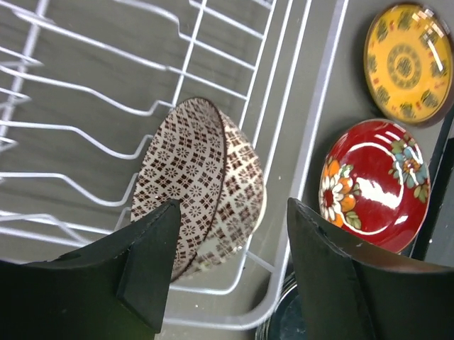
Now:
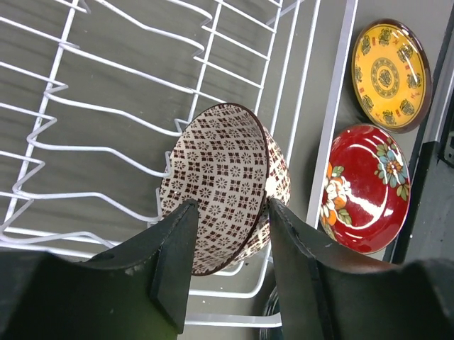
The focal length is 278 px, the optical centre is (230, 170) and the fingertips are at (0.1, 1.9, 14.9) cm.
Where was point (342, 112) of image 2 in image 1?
[354, 106]
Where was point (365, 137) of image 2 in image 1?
[378, 133]
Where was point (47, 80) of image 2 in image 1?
[21, 57]
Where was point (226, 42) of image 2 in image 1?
[218, 20]
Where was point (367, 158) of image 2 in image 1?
[380, 156]
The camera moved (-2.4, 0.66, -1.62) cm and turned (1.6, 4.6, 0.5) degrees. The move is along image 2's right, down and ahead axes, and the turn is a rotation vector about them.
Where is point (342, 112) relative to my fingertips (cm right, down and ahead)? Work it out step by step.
Same point in image 1: (354, 106)
Lens distortion: small
Corrected for the turn = (354, 106) rotated by (-1.6, -4.6, -0.5) degrees = (327, 115)
Shift in x = 327 - 342 = -15 px
Pixels from centre = 327 - 230 = 97 px
Depth = (focal length * move right - pixels from centre * move ahead) / shift = (278 * (-2.4) - 97 * (-1.62)) / (-15) = (-667.2 - (-157.14)) / (-15) = -510.06 / (-15) = 34.0 cm
Right of the camera = (x - centre x) * depth / focal length = (342 - 230) * 34.0 / 278 = 13.7 cm
Down from the camera = (y - centre y) * depth / focal length = (112 - 170) * 34.0 / 278 = -7.1 cm
Offset = (right, down, depth) - fingertips = (13.7, -7.1, 34.0) - (0.1, 1.9, 14.9) = (13.6, -9.0, 19.1) cm
Would closing now pinch that exact spot? no
